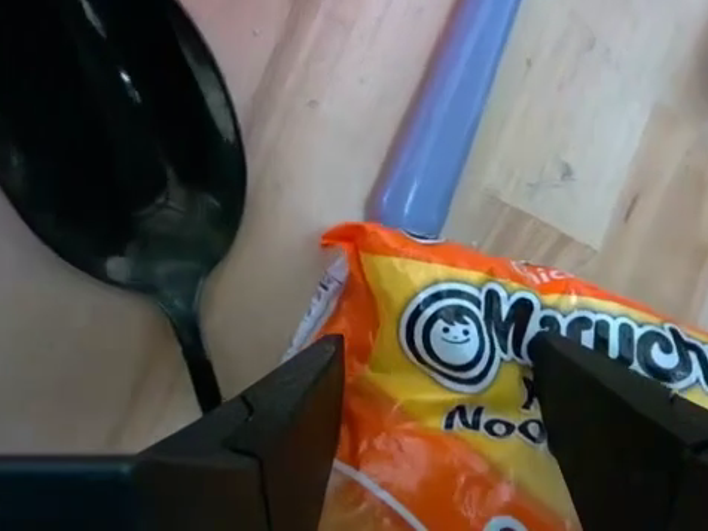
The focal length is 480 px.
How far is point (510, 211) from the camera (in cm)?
12.7
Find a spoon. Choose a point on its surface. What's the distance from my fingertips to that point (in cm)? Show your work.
Where the fingertips would meet: pixel (441, 351), depth: about 11.0 cm
Spoon: pixel (97, 98), depth: about 9.4 cm
Forward = object depth - fingertip depth = 9.4 - 11.0 = -1.6 cm
Right of the fingertips: about -6.9 cm
Down from the fingertips: about -5.2 cm
Total distance = sqrt(forward^2 + right^2 + down^2) = sqrt((-1.6)^2 + (-6.9)^2 + (-5.2)^2) = 8.8 cm
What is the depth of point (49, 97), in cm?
9.2
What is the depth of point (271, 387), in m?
0.08
